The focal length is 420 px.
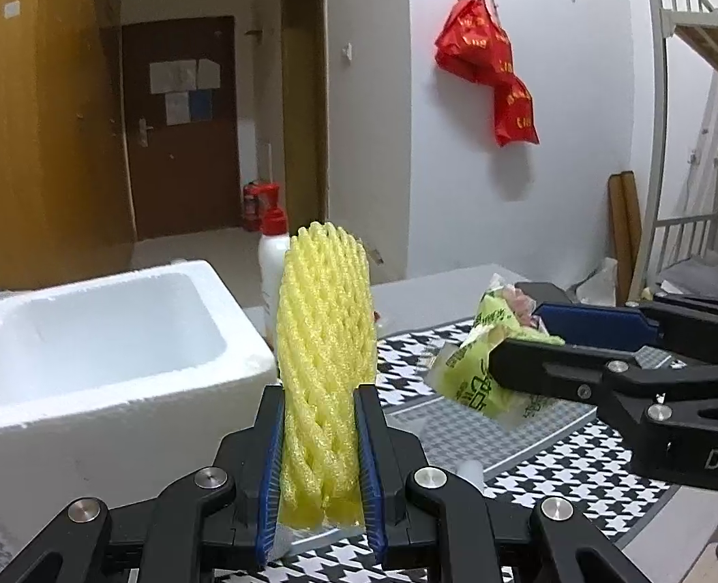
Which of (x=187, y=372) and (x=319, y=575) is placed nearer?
(x=187, y=372)

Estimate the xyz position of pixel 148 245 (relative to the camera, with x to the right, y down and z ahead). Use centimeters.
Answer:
(-187.5, -41.4, 340.4)

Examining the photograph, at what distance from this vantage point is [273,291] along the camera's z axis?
431mm

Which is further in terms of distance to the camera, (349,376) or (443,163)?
(443,163)

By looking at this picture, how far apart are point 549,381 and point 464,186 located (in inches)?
62.19

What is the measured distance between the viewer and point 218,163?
361.9 centimetres

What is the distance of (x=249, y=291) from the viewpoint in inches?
100.06

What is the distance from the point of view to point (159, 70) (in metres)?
3.057

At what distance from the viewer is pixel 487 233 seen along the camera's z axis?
174.3 centimetres

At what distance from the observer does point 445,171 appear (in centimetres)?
154.2

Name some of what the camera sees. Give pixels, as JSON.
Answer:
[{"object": "open white foam box", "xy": [97, 381]}, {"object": "yellow foam net sleeve", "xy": [326, 354]}]

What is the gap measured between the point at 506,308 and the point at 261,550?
5.32 inches

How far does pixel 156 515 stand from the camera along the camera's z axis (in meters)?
0.065

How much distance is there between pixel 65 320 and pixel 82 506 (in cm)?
25.9

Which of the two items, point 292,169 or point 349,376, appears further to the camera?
point 292,169

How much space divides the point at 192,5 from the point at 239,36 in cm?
55.5

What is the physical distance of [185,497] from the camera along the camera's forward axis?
0.233 feet

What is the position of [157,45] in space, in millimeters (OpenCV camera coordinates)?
(-1741, -2213, 2960)
